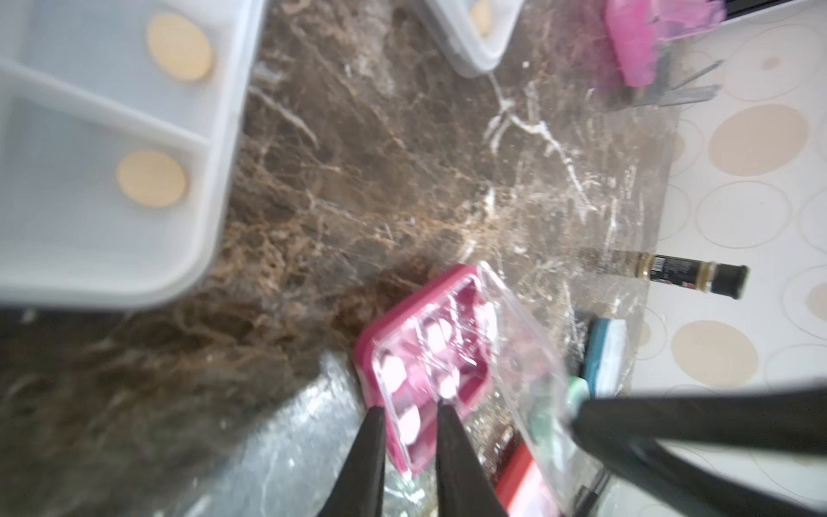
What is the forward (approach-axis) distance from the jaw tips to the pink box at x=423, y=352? Still 0.033 m.
